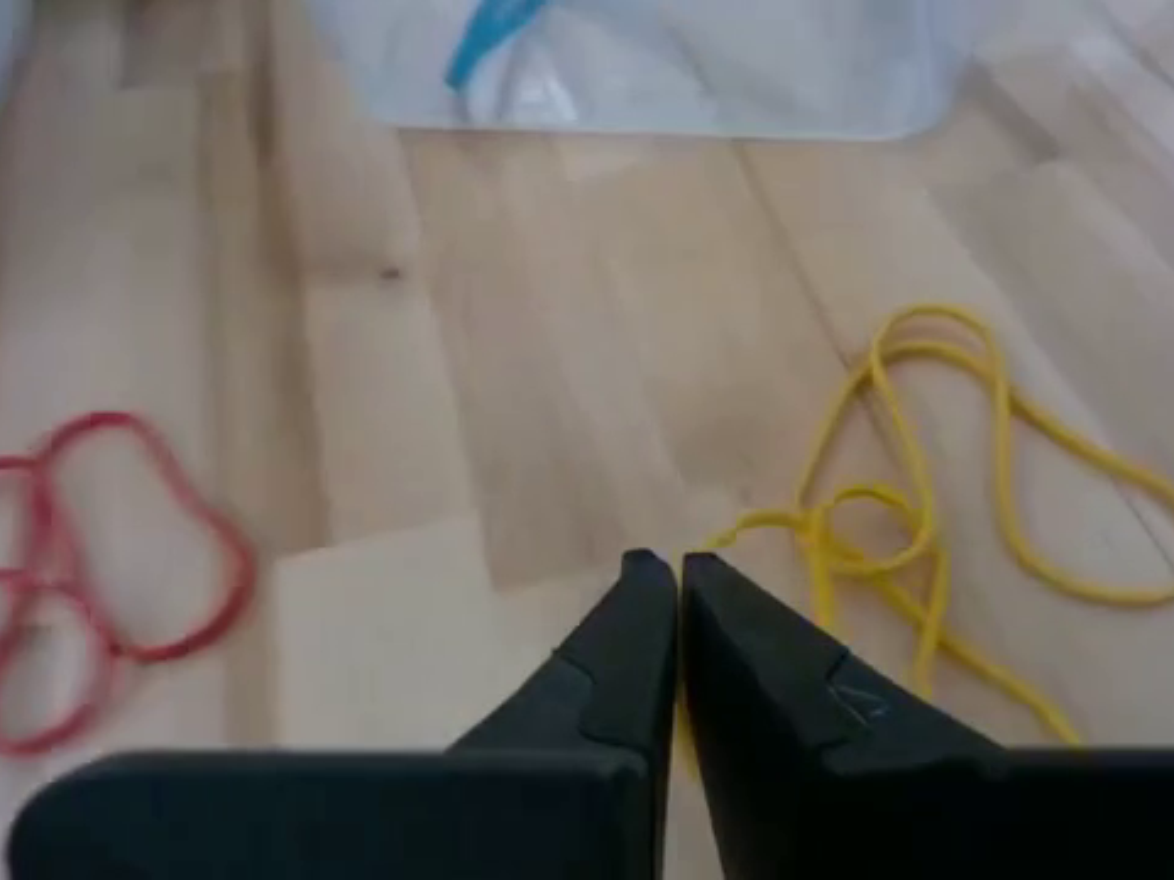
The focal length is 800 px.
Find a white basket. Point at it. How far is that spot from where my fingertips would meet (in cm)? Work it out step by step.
Where the fingertips would meet: at (679, 586), depth ≈ 11.0 cm
White basket: at (764, 69), depth ≈ 24.1 cm
Forward = object depth − fingertip depth = 24.1 − 11.0 = 13.1 cm
Right of the fingertips ≈ 3.8 cm
Down from the fingertips ≈ -13.5 cm
Straight-line distance = √(forward² + right² + down²) = √(13.1² + 3.8² + (-13.5)²) = 19.2 cm
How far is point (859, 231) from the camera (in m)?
0.20
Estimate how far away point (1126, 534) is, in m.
0.16
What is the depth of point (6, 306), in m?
0.21
